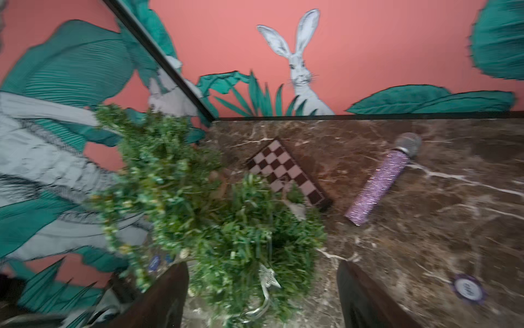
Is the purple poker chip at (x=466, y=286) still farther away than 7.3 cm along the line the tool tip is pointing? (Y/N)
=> Y
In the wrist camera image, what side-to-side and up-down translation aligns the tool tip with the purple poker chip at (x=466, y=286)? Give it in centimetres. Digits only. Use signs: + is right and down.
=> [+34.1, +20.8]
